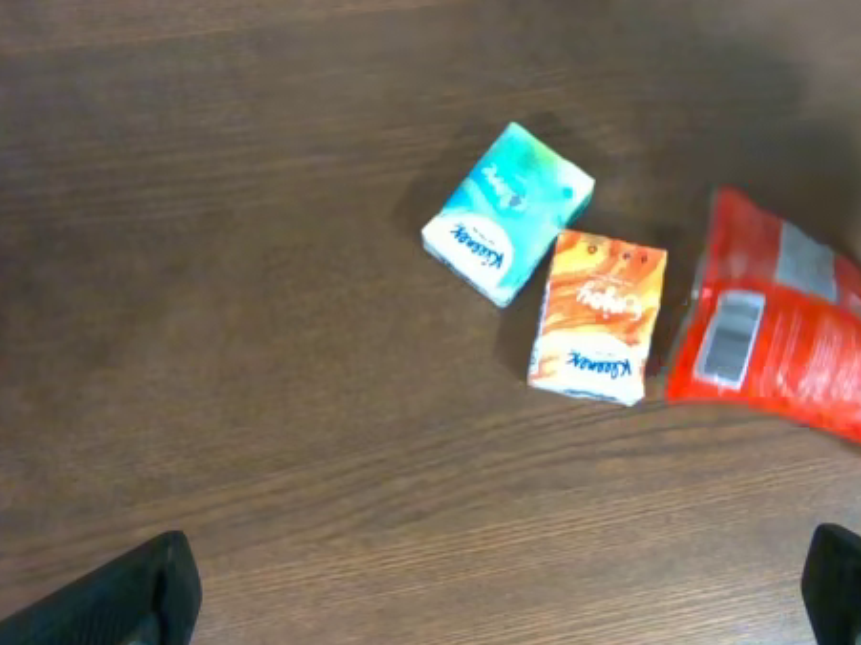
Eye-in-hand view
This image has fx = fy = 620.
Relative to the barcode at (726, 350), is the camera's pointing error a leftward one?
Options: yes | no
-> yes
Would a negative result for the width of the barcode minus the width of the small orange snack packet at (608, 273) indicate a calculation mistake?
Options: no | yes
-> no
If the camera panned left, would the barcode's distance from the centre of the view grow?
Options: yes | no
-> yes
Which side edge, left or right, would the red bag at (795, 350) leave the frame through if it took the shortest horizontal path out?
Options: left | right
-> right
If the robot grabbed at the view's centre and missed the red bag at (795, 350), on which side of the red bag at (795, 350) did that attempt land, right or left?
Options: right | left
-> left
